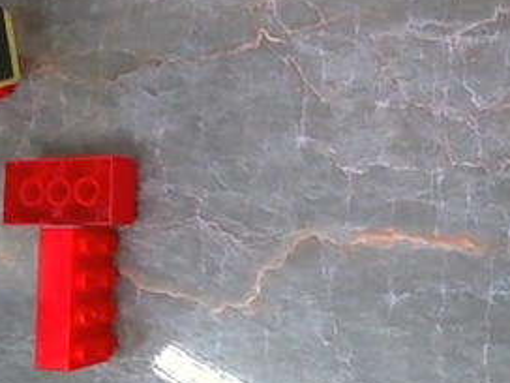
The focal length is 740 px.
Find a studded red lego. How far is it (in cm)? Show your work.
Pixel: (55, 190)
Edges: (69, 158), (69, 226)
Apparent size = 226 - 158 = 68 px
Physical size ≈ 3.2 cm
Distance from the camera = focal length × physical size / apparent size = 740 × 3.2 / 68 = 34.8 cm
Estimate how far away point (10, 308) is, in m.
0.377
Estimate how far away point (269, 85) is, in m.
0.338
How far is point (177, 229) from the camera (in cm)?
34.6
